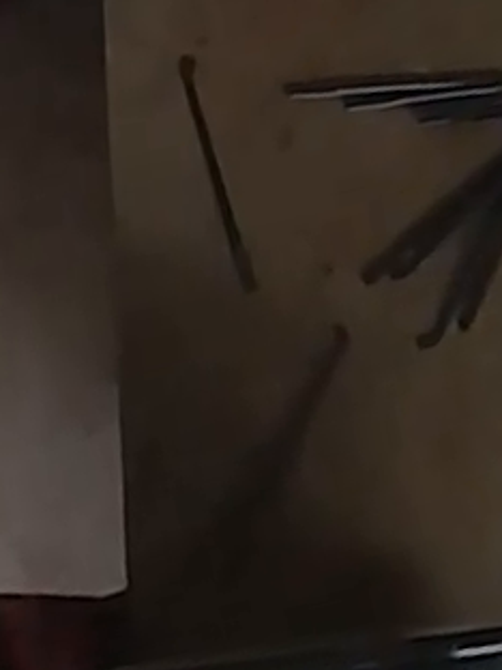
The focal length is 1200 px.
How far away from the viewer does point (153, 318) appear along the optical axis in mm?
483

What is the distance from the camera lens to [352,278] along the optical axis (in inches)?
19.83

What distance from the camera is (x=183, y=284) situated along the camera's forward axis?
490 millimetres

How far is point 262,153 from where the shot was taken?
1.698 feet

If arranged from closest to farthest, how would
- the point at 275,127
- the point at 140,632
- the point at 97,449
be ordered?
1. the point at 140,632
2. the point at 275,127
3. the point at 97,449

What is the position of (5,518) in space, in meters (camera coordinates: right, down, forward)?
(-0.188, 0.138, 0.938)

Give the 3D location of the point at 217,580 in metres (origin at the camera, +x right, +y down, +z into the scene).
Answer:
(-0.012, 0.089, 0.455)

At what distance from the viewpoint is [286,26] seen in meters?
0.536

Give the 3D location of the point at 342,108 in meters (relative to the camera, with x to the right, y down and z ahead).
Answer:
(0.041, -0.100, 0.527)

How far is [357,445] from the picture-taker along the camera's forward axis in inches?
18.66

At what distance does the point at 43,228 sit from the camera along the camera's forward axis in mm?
980

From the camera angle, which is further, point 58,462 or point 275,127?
point 58,462

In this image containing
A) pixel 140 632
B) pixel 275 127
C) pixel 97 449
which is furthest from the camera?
pixel 97 449

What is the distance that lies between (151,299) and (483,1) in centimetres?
21.6

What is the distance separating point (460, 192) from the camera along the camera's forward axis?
1.691 feet

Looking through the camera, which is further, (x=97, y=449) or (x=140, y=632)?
(x=97, y=449)

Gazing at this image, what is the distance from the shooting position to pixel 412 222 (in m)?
0.511

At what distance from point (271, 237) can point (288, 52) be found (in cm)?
9.1

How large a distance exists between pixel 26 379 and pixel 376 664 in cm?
62.6

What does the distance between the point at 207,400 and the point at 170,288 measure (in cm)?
4.8

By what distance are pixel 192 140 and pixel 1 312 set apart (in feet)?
1.638

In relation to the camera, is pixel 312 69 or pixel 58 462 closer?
pixel 312 69

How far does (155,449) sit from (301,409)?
0.194 ft
